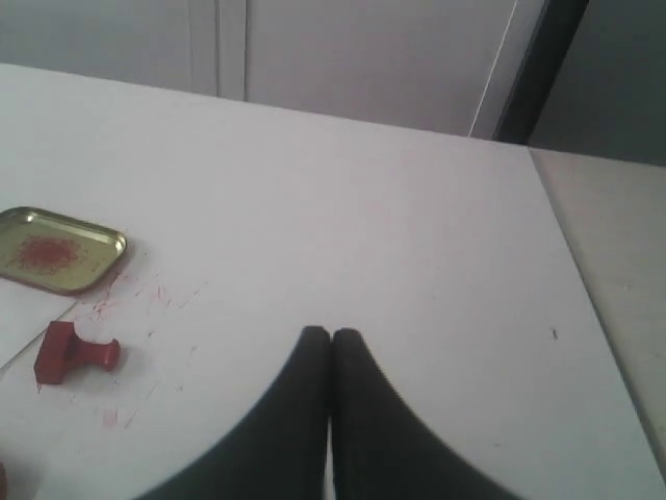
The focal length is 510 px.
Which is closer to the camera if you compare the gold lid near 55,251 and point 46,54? gold lid near 55,251
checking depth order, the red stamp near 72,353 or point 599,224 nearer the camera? red stamp near 72,353
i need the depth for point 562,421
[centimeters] 40.8
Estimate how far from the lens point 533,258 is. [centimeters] 55.5
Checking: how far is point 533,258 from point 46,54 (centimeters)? 106.1
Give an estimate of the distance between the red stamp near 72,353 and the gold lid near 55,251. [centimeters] 13.3
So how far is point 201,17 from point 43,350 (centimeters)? 80.8
